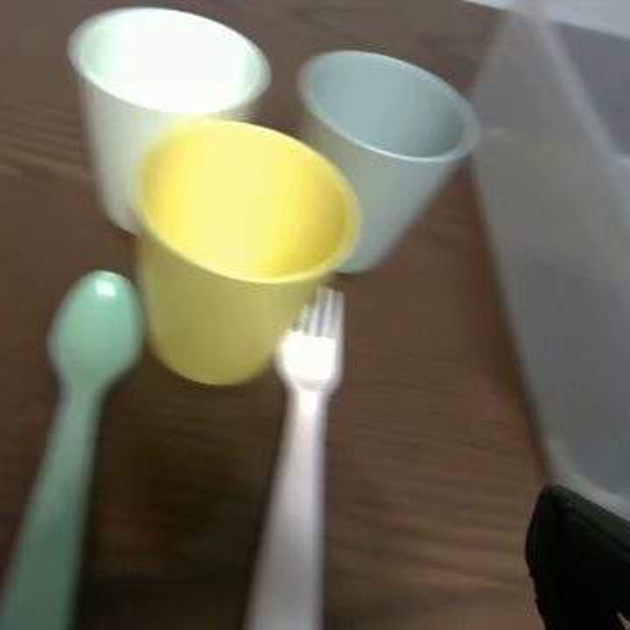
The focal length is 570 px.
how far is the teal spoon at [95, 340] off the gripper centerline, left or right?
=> Left: 6.2 centimetres
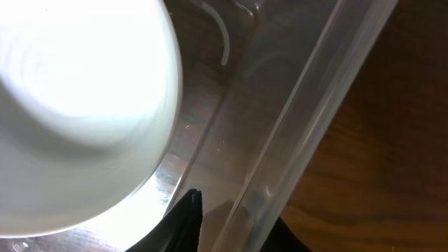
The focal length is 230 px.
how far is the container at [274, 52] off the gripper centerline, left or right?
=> Right: 3.4 centimetres
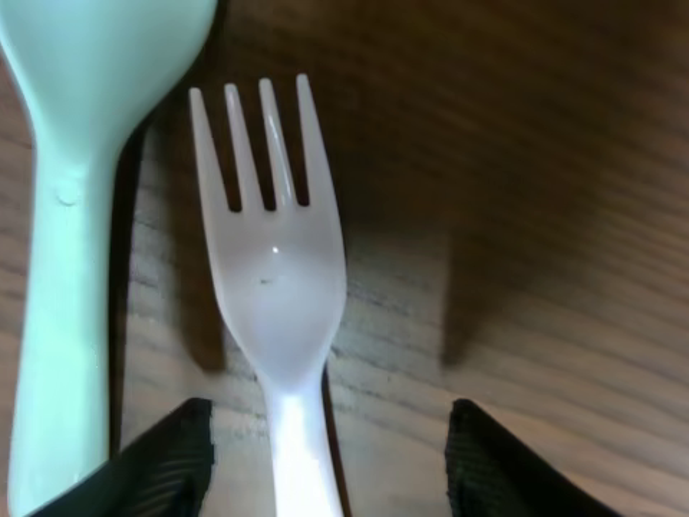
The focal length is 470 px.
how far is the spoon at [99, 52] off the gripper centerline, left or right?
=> Left: 3.1 centimetres
